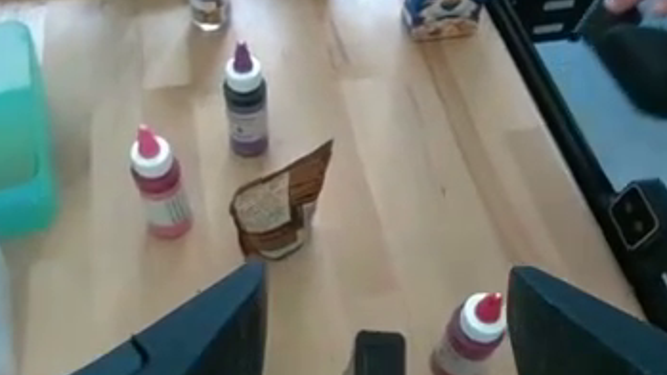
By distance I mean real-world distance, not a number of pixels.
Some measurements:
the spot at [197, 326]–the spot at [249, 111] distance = 436 mm
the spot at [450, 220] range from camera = 529 mm
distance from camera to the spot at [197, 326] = 79 mm
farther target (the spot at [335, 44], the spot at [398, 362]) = the spot at [335, 44]
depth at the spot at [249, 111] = 505 mm
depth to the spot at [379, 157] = 561 mm
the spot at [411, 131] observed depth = 581 mm
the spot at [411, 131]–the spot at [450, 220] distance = 100 mm
